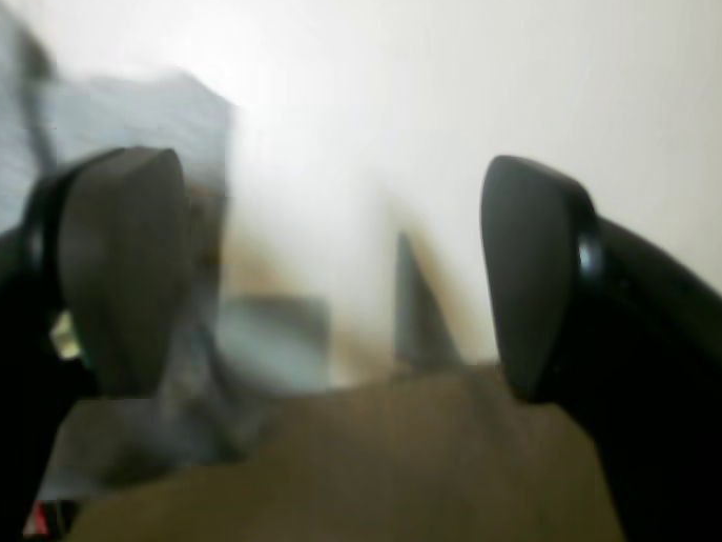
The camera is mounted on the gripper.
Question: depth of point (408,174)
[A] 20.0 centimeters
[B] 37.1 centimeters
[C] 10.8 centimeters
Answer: [A]

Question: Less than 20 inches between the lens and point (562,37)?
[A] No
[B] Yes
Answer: [B]

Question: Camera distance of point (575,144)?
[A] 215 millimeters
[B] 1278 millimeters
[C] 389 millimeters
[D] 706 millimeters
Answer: [A]

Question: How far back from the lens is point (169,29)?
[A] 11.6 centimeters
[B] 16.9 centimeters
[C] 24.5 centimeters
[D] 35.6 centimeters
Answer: [B]

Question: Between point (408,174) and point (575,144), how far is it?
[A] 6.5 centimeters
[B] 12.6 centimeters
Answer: [A]

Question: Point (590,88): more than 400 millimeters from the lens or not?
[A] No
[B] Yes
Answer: [A]

